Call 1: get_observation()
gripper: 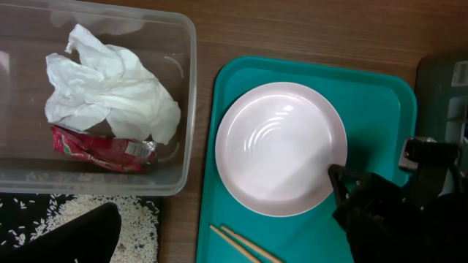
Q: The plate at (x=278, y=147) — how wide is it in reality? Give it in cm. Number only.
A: 17.2
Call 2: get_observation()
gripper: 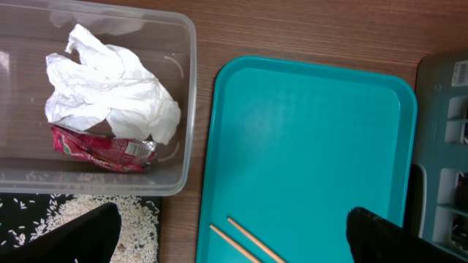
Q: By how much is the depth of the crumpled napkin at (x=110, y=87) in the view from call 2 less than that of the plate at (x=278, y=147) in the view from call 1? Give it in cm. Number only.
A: 5.1
